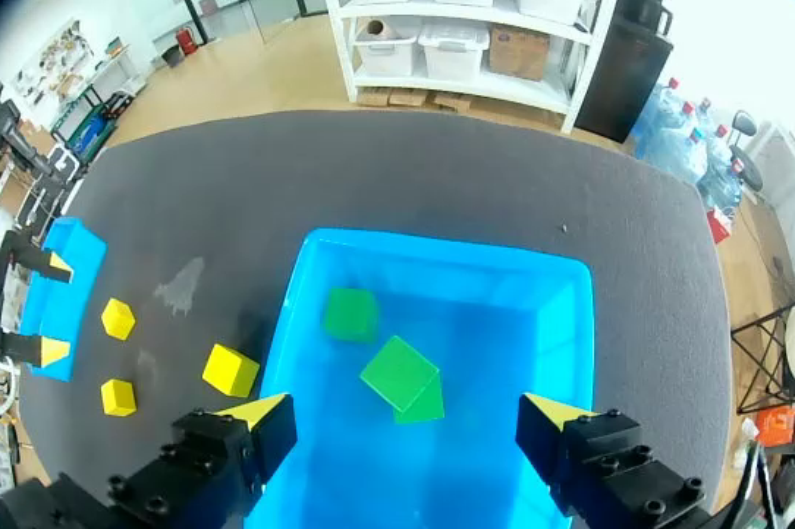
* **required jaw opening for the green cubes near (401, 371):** 1.2 inches
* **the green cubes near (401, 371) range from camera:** 5.9 inches
